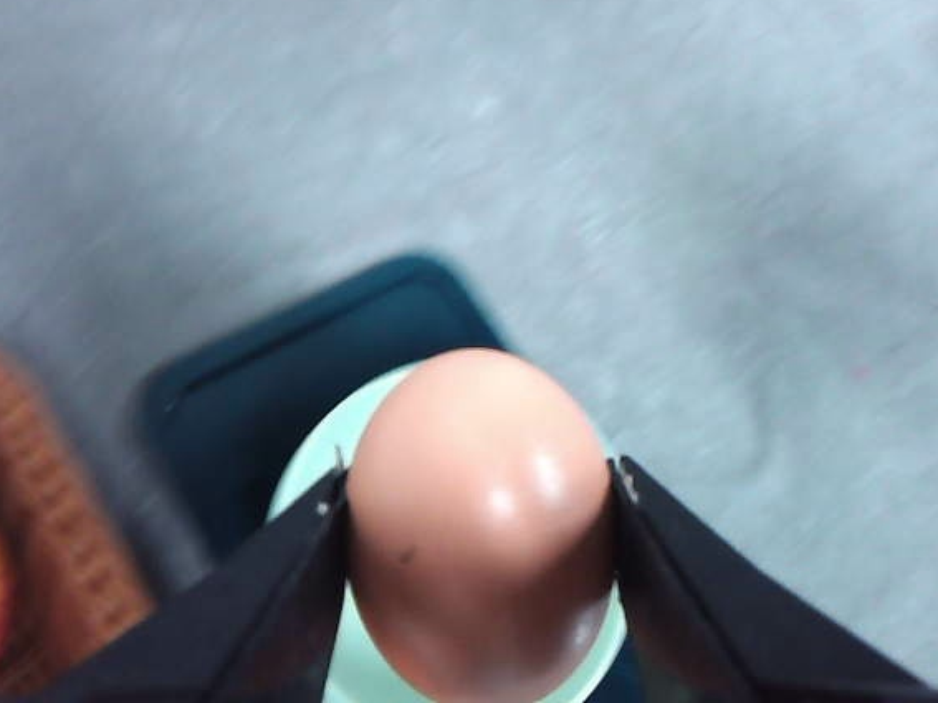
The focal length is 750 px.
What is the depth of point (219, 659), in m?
0.074
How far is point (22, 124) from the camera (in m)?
0.375
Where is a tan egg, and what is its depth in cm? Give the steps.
Location: (483, 538)
Edges: (352, 528), (611, 523)
Apparent size = √((611 - 352)² + (528 - 523)²) = 259 px
Physical size ≈ 3.8 cm
Depth = focal length · physical size / apparent size = 750 · 3.8 / 259 = 11.0 cm
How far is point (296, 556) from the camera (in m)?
0.094
